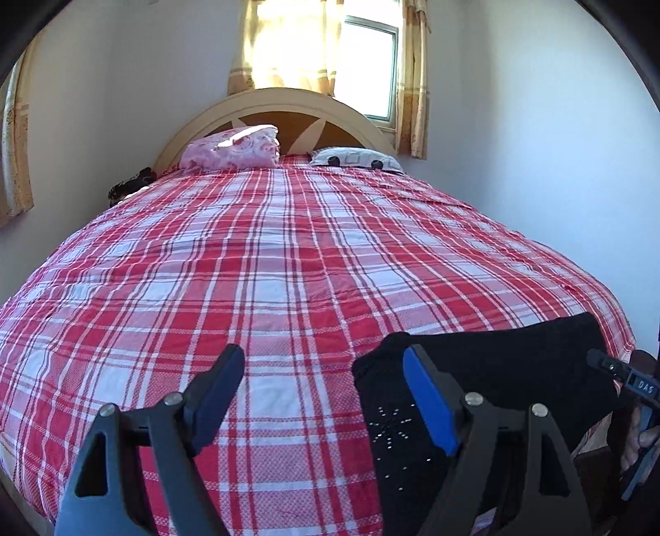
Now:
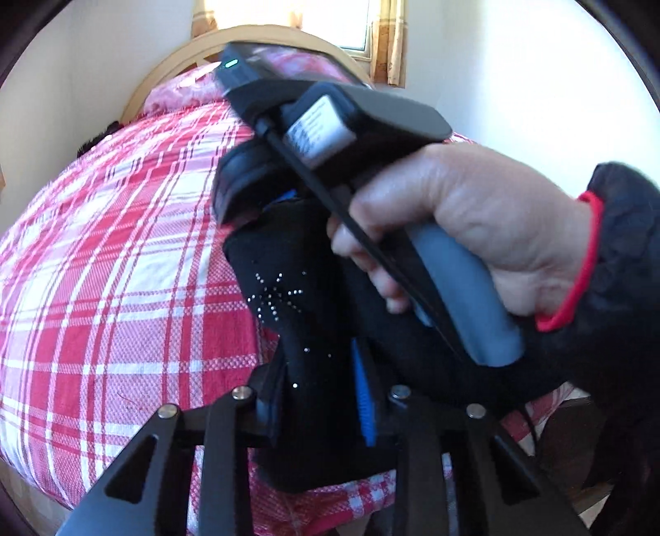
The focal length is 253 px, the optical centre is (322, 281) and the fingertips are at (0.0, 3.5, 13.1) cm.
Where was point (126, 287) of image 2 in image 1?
[248, 411]
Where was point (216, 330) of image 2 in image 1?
[351, 453]
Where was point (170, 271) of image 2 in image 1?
[292, 399]
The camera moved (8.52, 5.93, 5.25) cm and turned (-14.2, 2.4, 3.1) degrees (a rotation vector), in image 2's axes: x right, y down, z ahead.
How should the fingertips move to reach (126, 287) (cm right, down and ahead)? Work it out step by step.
In image 1: (248, 411)
Lens distortion: too large to triangulate
Depth by eye ≈ 15.1 cm
Right of the camera ≈ -15.1 cm
Down from the camera ≈ 0.4 cm
Offset = (right, down, depth) − fingertips = (-15.1, 0.4, 15.1) − (0.0, 3.5, 13.1) = (-15.1, -3.1, 2.0) cm
Between the fingers? no
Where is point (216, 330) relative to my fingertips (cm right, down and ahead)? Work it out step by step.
In image 1: (351, 453)
Lens distortion: too large to triangulate
Depth by eye ≈ 14.1 cm
Right of the camera ≈ -6.4 cm
Down from the camera ≈ 2.9 cm
Offset = (right, down, depth) − fingertips = (-6.4, 2.9, 14.1) − (0.0, 3.5, 13.1) = (-6.4, -0.6, 1.0) cm
Between the fingers? no
